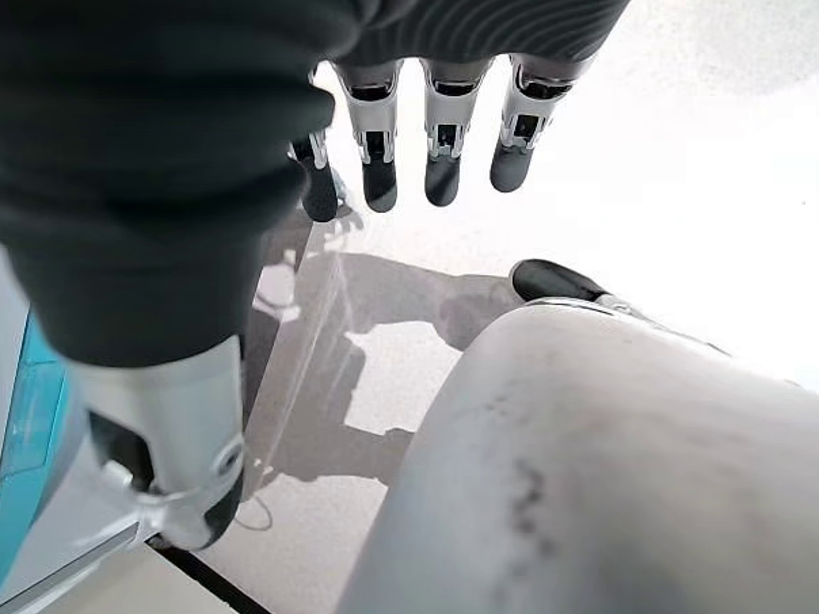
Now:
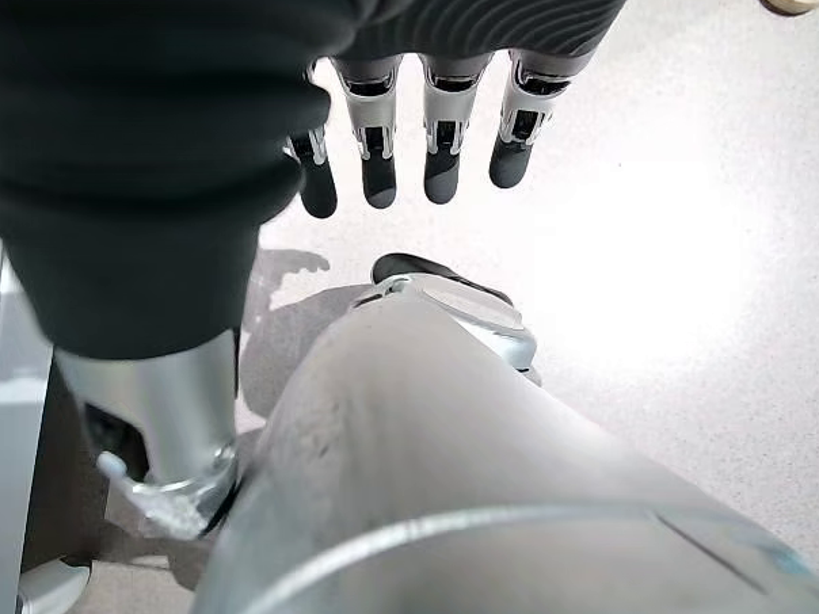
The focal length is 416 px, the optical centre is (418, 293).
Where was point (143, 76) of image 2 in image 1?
on the gripper
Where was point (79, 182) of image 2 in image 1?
on the gripper
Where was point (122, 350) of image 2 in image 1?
on the gripper
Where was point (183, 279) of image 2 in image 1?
on the gripper
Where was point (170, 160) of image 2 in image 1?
on the gripper
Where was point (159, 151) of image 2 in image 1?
on the gripper
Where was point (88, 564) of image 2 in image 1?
hidden
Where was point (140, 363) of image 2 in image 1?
on the gripper
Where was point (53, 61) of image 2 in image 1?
on the gripper
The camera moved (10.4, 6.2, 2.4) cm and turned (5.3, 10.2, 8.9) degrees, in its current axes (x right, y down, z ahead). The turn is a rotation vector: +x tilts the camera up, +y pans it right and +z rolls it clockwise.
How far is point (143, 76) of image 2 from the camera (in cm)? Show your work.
Match in image 1: it moves with the camera, so can't triangulate
Depth by eye ≈ 4.3 cm
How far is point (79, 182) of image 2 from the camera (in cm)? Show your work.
Match in image 1: it moves with the camera, so can't triangulate
Depth by eye ≈ 4.7 cm
